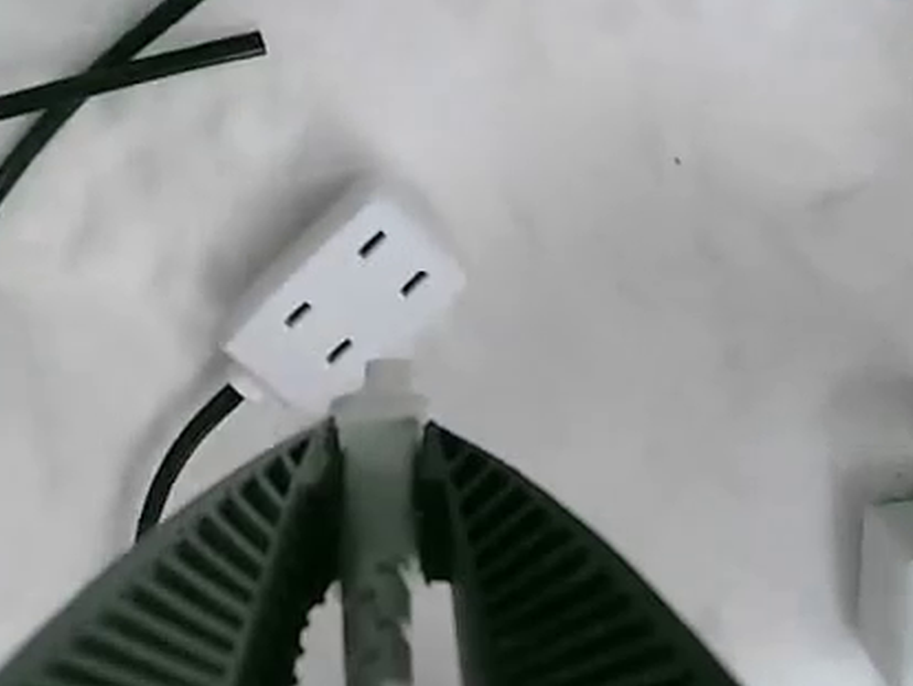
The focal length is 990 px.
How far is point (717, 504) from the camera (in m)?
0.252
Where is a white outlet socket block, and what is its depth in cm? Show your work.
Position in the image: (349, 298)
Opposite edges: (260, 389), (424, 226)
Apparent size = √((424 - 260)² + (389 - 226)²) = 231 px
Physical size ≈ 5.0 cm
Depth = focal length · physical size / apparent size = 990 · 5.0 / 231 = 21.4 cm
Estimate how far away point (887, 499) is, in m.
0.255
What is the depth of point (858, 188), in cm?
22.9
